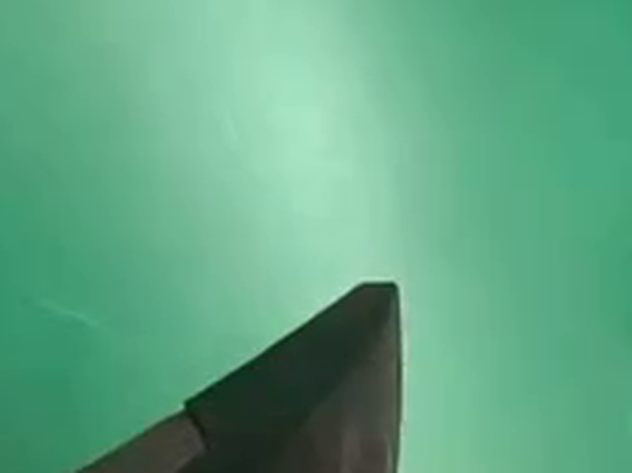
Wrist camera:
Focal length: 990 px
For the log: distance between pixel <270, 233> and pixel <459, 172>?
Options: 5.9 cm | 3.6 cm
5.9 cm

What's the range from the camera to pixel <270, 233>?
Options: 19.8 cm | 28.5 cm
28.5 cm

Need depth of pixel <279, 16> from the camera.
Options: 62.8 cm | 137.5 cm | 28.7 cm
28.7 cm

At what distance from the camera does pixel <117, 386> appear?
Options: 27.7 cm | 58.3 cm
27.7 cm

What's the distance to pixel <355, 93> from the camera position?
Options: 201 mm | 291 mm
291 mm

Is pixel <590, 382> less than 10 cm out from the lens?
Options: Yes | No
No

